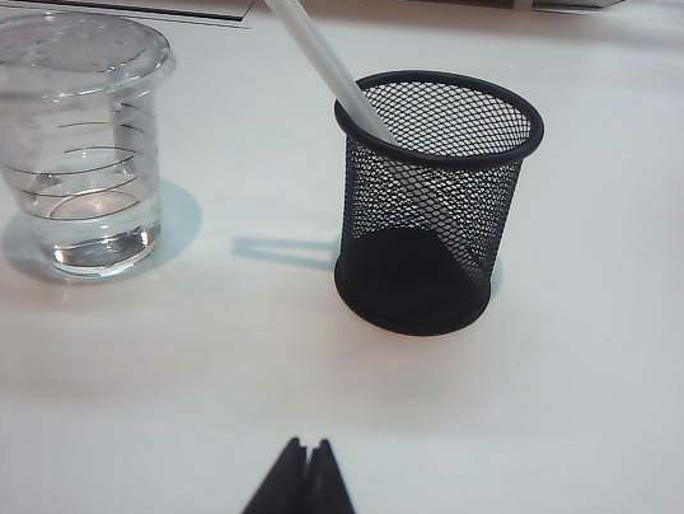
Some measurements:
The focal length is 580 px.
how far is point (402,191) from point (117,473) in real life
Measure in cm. 15.2 centimetres
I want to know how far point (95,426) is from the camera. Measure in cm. 23.6 centimetres
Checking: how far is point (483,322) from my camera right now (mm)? 291 millimetres
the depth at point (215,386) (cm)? 25.4 centimetres
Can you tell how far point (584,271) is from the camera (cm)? 32.5 centimetres
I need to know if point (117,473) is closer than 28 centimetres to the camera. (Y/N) Y
